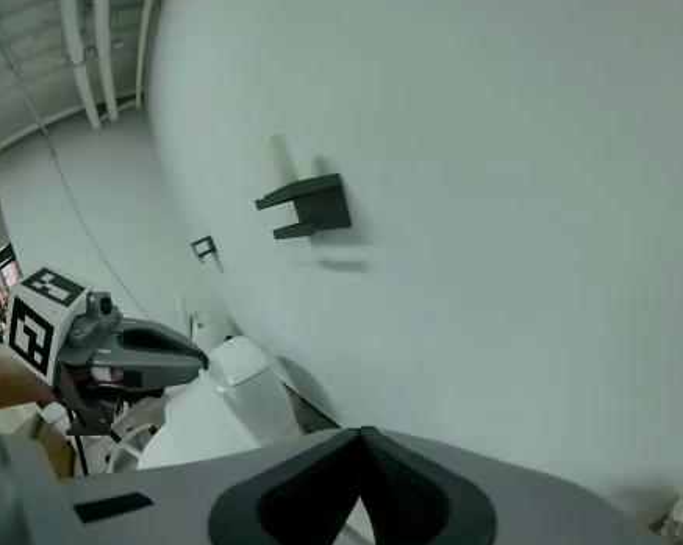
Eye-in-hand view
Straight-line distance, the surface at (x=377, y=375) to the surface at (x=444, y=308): 32 cm.
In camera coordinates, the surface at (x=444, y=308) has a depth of 35 cm.
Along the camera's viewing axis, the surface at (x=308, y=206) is 50 cm out.
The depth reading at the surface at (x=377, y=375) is 57 cm.
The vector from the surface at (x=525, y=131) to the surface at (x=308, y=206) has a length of 40 cm.
